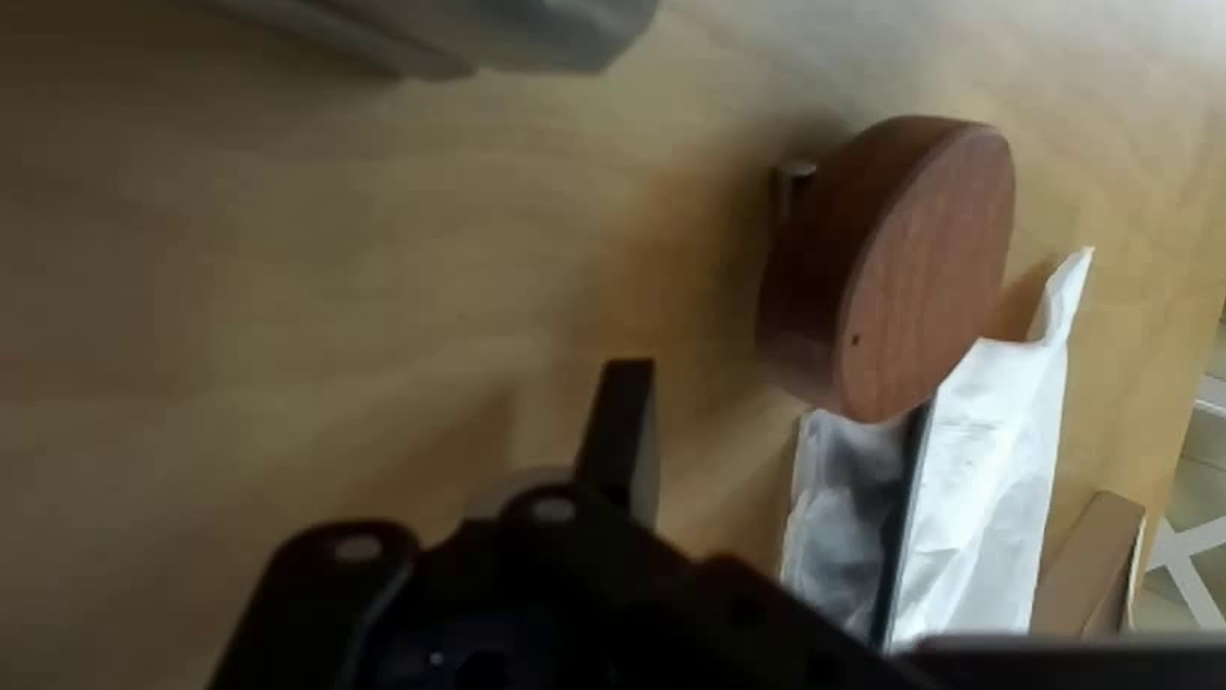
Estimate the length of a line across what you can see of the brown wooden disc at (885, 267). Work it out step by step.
Real size: about 5.7 cm
Endpoints: (838, 412), (935, 118)
Apparent size = sqrt((935 - 838)^2 + (412 - 118)^2) = 310 px
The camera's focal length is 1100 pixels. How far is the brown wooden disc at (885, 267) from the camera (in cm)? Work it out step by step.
Depth = focal length * real size / apparent size = 1100 * 5.7 / 310 = 20.2 cm
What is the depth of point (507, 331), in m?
0.153
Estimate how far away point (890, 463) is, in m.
0.258
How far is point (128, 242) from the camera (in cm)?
10.7
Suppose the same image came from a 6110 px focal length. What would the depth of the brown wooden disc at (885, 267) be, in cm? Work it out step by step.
Depth = focal length * real size / apparent size = 6110 * 5.7 / 310 = 112.3 cm
